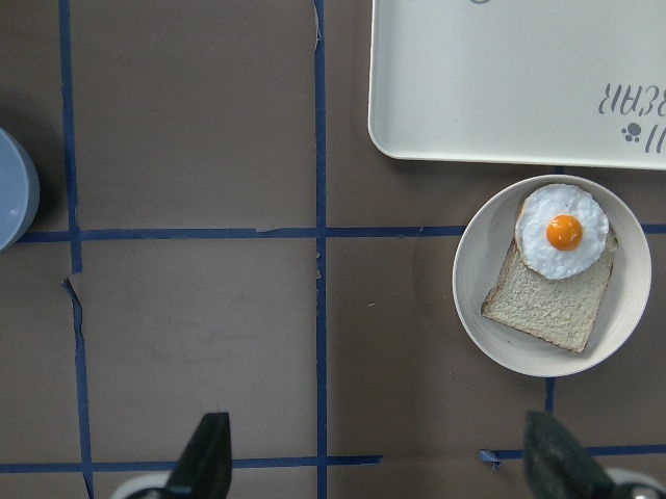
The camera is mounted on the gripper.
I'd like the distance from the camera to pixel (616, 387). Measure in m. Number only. 0.536
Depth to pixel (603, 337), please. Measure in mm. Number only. 491
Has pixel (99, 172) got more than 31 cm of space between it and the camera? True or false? true
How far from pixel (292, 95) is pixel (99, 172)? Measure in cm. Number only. 20.0
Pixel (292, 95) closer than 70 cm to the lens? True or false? true
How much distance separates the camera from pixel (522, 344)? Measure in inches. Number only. 19.9
